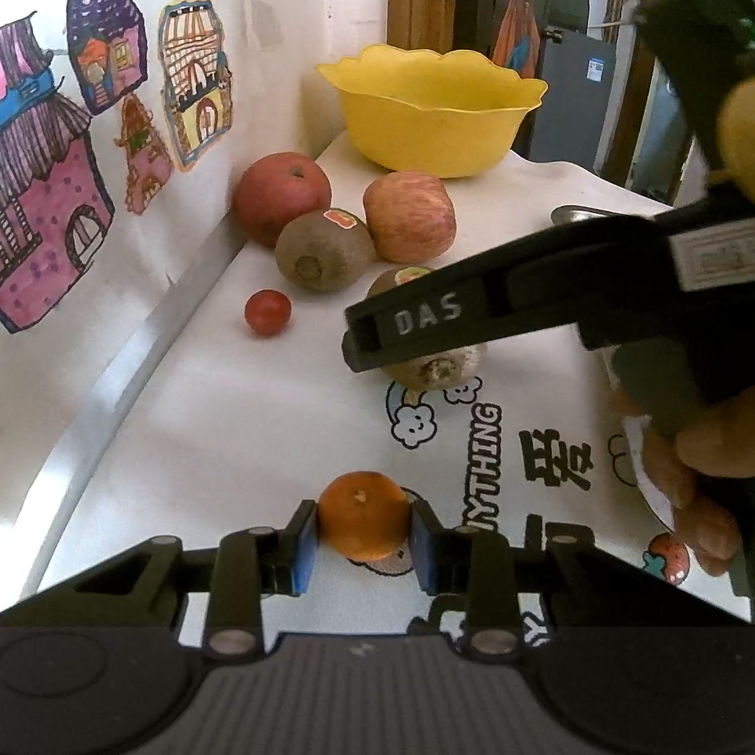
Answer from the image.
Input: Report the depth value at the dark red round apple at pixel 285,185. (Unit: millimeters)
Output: In this image, the depth of the dark red round apple at pixel 285,185 is roughly 270 mm.
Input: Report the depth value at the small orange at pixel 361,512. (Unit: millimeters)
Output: In this image, the depth of the small orange at pixel 361,512 is roughly 141 mm.
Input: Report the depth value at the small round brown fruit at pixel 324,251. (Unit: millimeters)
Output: In this image, the depth of the small round brown fruit at pixel 324,251 is roughly 240 mm.
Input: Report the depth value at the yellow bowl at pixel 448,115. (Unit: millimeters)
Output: In this image, the depth of the yellow bowl at pixel 448,115 is roughly 300 mm.
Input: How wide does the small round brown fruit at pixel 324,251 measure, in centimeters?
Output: The span of the small round brown fruit at pixel 324,251 from edge to edge is 5.7 cm.
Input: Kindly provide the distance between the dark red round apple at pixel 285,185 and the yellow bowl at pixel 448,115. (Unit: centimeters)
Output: The 3D distance between the dark red round apple at pixel 285,185 and the yellow bowl at pixel 448,115 comes to 15.2 cm.
